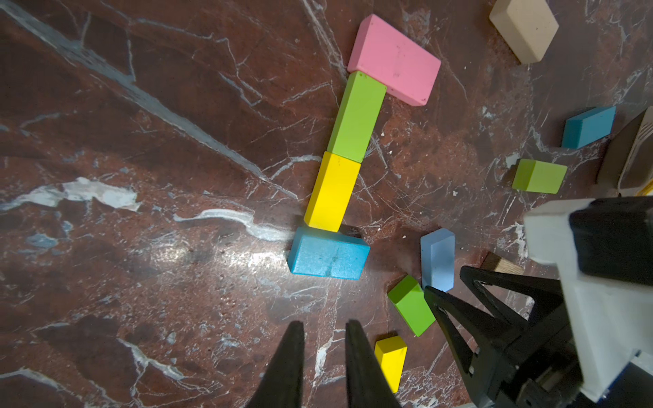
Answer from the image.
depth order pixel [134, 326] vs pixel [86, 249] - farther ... pixel [134, 326]
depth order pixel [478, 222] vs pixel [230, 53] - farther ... pixel [478, 222]
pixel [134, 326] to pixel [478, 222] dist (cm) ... 31
